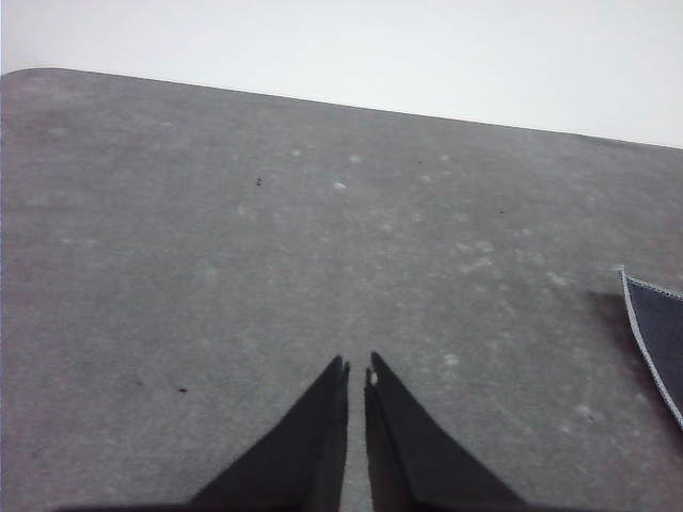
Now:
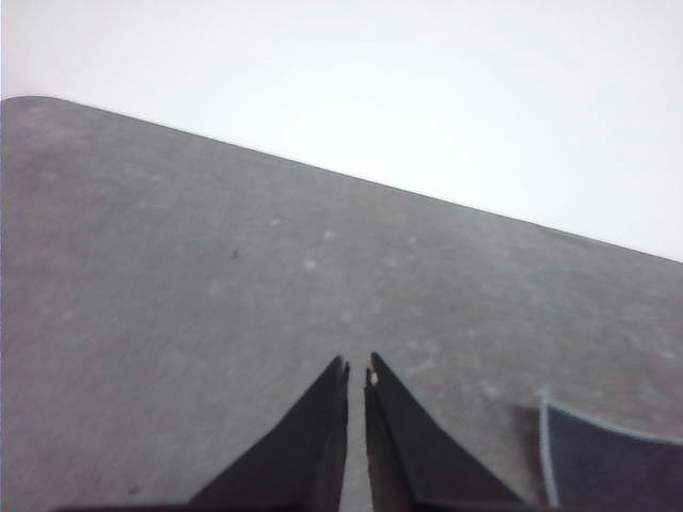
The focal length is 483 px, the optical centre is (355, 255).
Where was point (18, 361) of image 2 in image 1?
[41, 285]
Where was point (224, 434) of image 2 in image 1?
[273, 336]
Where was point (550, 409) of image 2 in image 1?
[631, 284]
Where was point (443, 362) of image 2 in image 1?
[500, 259]
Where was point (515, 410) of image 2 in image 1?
[590, 295]
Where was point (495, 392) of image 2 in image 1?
[564, 281]
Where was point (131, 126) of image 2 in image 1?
[137, 85]
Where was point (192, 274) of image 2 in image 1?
[217, 201]
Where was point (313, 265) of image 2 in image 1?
[342, 185]
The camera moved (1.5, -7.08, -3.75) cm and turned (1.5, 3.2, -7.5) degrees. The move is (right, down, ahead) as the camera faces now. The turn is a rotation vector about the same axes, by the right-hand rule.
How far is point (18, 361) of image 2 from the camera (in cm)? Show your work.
Same point in image 1: (41, 285)
Lens distortion: small
Without the rotation = (41, 285) rotated by (-1.5, -3.2, 7.5) degrees = (-1, 254)
Parallax in y = 254 - 361 = -107 px
Pixels from centre = 254 - 255 = -1 px
Depth = (focal length * move down - pixels from centre * move ahead) / parallax = (483 * (-7.08) - (-1) * (-3.75)) / (-107) = (-3419.64 - 3.75) / (-107) = -3423.39 / (-107) = 32.0 cm
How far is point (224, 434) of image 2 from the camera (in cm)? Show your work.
Same point in image 1: (273, 336)
Lens distortion: small
Without the rotation = (273, 336) rotated by (-1.5, -3.2, 7.5) degrees = (234, 337)
Parallax in y = 337 - 434 = -97 px
Pixels from centre = 337 - 255 = 82 px
Depth = (focal length * move down - pixels from centre * move ahead) / parallax = (483 * (-7.08) - 82 * (-3.75)) / (-97) = (-3419.64 - (-307.5)) / (-97) = -3112.14 / (-97) = 32.1 cm
